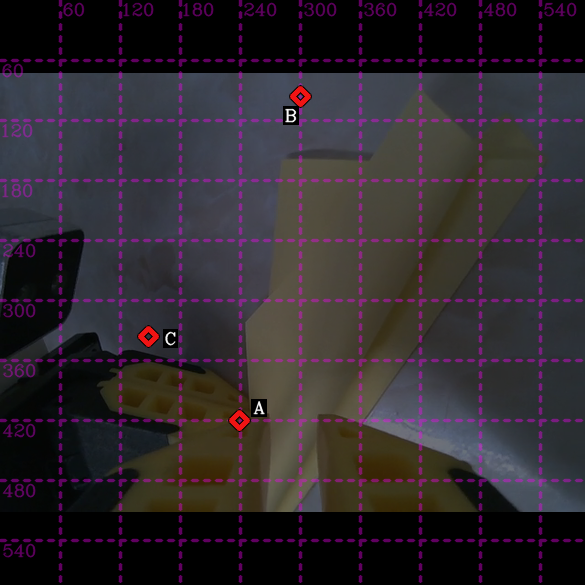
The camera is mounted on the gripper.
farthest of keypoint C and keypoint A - Keypoint C
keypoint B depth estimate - 0.12 m
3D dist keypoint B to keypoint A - 0.11 m
